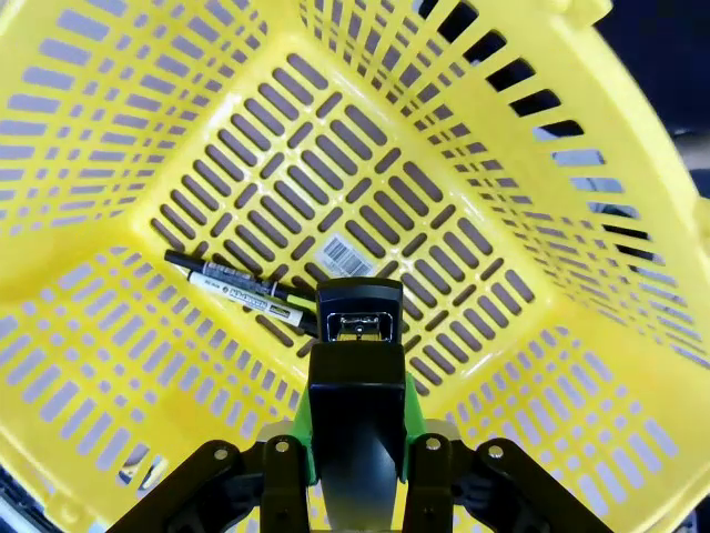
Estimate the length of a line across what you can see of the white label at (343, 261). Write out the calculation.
Real size ≈ 2.2 cm
Edge pixels: (333, 273), (355, 249)
Apparent size = √((355 - 333)² + (273 - 249)²) = 33 px
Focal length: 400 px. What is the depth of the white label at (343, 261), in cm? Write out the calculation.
Depth = focal length × real size / apparent size = 400 × 2.2 / 33 = 26.7 cm
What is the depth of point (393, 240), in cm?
27.4
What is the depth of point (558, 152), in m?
0.126
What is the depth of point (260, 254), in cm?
27.8
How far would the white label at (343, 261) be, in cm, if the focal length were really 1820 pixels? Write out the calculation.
Depth = focal length × real size / apparent size = 1820 × 2.2 / 33 = 121.3 cm
